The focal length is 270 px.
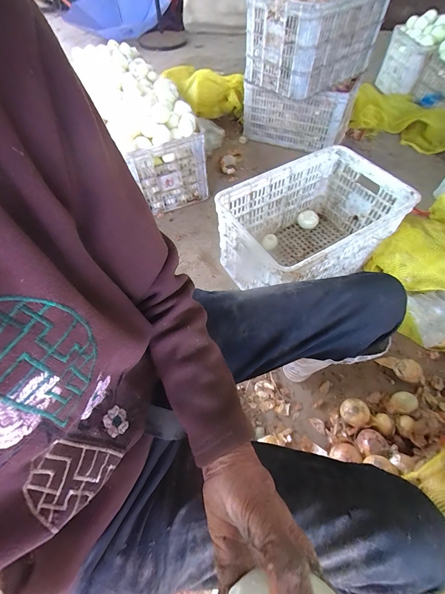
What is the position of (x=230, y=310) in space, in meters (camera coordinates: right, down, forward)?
(0.011, 0.019, 0.377)

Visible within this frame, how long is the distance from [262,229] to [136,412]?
886 mm

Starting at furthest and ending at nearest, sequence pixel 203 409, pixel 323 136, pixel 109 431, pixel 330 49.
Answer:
pixel 323 136, pixel 330 49, pixel 203 409, pixel 109 431

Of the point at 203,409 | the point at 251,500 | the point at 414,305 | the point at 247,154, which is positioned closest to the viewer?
the point at 251,500

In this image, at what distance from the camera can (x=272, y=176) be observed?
858 millimetres

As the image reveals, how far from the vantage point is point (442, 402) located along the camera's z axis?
718 mm

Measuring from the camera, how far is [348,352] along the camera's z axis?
420 mm

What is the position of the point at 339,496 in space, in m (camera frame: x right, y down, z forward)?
(0.118, 0.202, 0.272)

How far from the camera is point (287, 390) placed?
0.764 m

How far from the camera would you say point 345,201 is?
0.945 meters

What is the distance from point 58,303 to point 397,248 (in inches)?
34.70

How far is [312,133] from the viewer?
4.035ft

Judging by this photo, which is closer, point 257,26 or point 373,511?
point 373,511

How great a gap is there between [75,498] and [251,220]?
0.886 meters

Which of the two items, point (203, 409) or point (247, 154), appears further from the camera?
point (247, 154)

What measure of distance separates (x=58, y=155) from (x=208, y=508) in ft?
0.887

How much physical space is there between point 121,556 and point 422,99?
175.9cm

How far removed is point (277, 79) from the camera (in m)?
1.104

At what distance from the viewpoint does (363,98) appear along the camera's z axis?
3.980 ft

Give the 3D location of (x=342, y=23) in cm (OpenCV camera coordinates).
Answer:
(43.0, -98.3, 96.8)

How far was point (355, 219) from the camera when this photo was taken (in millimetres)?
937

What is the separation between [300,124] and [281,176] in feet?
1.862

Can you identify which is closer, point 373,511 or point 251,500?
point 251,500
